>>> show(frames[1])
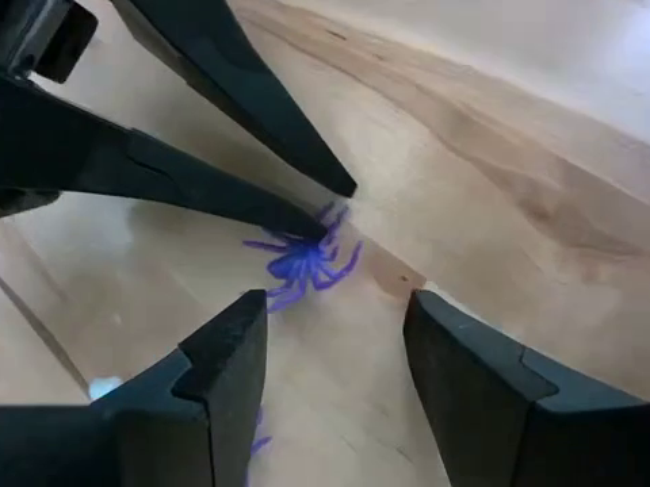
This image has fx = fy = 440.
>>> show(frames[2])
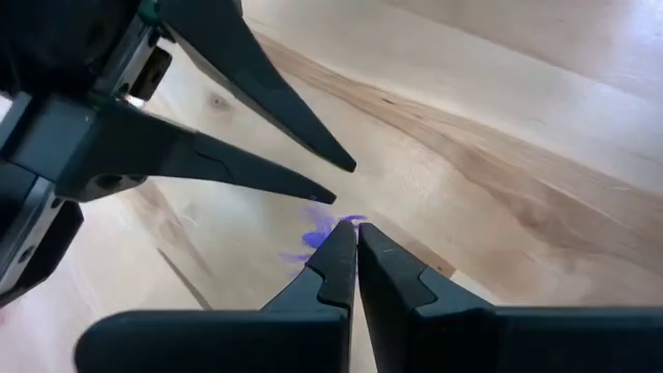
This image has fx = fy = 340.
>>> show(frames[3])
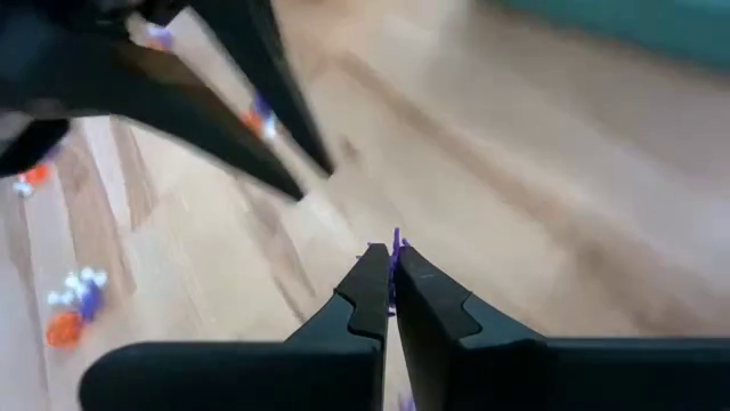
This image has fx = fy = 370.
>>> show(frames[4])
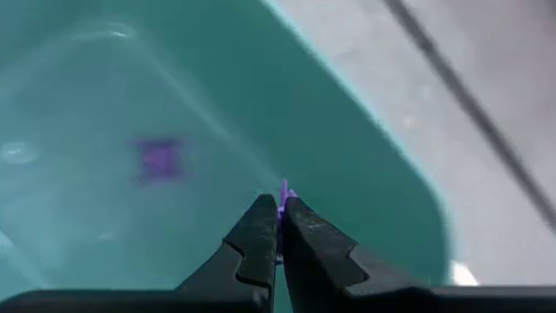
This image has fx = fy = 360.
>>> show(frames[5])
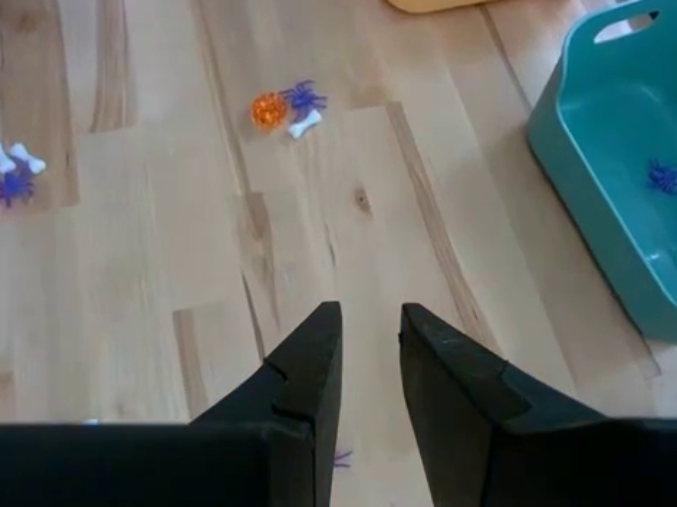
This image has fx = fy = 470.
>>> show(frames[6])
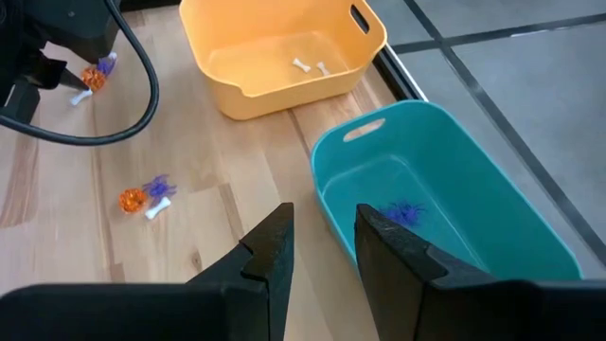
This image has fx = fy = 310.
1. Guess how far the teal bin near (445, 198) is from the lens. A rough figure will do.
12 inches or so.
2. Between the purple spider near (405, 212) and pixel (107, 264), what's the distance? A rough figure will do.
Close to 11 inches.
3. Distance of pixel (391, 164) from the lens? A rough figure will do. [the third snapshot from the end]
It's roughly 5 inches from the lens.
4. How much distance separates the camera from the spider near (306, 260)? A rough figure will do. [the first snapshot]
About 5 inches from the camera.
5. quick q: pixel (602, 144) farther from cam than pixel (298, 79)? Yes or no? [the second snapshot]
no
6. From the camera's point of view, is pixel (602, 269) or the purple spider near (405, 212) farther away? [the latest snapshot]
Pixel (602, 269) is the more distant one.
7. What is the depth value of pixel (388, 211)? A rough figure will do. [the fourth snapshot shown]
6 inches from the camera.
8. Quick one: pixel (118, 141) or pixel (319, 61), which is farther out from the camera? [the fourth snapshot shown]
Pixel (118, 141) is the farther one.
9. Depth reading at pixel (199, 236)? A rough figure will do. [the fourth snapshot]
That's 7 inches.
